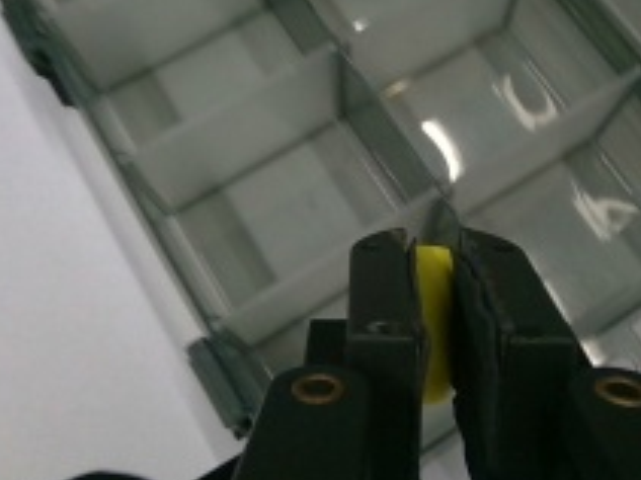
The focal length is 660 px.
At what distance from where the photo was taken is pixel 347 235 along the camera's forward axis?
19.8 cm

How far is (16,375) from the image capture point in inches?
7.71

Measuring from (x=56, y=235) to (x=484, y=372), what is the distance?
0.541 feet

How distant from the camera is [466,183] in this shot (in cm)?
16.4

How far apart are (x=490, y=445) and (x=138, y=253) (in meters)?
0.150

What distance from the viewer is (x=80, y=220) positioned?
0.207 metres

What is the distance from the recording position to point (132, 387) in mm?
192

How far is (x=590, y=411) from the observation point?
0.063 metres

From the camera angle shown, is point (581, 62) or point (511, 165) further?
point (581, 62)

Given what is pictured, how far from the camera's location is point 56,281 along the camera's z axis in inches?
7.98

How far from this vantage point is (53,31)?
0.588 ft

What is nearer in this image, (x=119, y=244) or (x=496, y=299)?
(x=496, y=299)

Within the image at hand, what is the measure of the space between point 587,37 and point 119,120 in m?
0.143

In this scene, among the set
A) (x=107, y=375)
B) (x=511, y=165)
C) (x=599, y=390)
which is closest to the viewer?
(x=599, y=390)

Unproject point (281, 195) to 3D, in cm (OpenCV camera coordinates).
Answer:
(-1.2, -1.3, 20.3)

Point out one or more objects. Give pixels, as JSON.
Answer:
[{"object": "box", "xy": [390, 98]}]

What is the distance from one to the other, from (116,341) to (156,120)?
70mm

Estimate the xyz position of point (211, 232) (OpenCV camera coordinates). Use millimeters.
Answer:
(-32, -2, 202)
